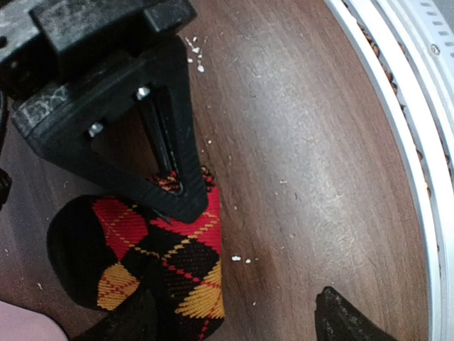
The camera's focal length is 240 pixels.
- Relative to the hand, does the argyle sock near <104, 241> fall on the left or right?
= left
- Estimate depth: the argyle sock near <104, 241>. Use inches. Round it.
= 5
